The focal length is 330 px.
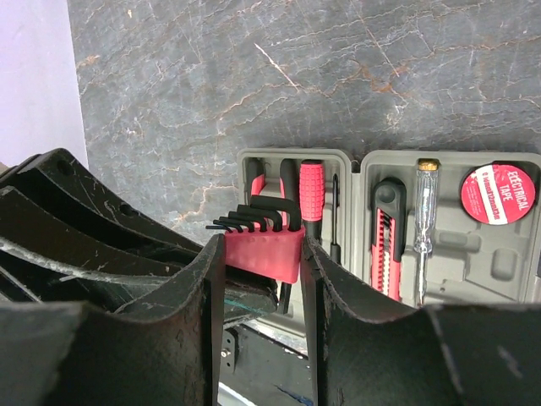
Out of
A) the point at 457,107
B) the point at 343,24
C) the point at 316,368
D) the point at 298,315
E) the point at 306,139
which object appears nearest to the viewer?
the point at 316,368

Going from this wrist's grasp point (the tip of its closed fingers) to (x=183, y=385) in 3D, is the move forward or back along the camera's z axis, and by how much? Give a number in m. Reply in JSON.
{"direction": "back", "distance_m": 0.079}

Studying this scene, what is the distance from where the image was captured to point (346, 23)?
27.0cm

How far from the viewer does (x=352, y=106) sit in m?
0.28

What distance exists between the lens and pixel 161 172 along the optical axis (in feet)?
1.48

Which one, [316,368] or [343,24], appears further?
[343,24]

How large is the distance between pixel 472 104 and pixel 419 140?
0.04 meters

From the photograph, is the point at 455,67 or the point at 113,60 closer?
the point at 455,67

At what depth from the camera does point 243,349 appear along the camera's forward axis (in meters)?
0.44

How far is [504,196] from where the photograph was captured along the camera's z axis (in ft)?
0.72

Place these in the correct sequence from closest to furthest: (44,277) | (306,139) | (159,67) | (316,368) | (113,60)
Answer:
(316,368), (44,277), (306,139), (159,67), (113,60)

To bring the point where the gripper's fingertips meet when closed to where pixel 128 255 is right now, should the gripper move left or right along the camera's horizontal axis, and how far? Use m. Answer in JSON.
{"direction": "left", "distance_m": 0.057}

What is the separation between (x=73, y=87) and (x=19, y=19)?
0.351ft

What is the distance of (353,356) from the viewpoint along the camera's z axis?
60 millimetres

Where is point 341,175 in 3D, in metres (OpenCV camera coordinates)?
(0.061, -0.024, 0.280)

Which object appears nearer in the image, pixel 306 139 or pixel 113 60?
pixel 306 139

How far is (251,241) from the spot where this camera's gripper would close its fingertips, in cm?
0.7

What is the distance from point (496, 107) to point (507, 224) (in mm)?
82

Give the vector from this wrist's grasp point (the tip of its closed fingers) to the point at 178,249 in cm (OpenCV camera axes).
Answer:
(-4.0, 0.4, 0.6)

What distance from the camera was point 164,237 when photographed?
16.0cm

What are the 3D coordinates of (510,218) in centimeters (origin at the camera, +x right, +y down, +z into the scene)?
(16.1, 1.0, 21.9)

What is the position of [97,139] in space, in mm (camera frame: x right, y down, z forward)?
(-272, -103, 521)

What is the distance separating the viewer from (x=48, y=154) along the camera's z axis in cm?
14.6

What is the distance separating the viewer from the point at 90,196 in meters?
0.15

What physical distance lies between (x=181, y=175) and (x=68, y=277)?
302mm

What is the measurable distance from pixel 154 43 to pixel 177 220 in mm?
225

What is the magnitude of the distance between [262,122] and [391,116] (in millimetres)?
129
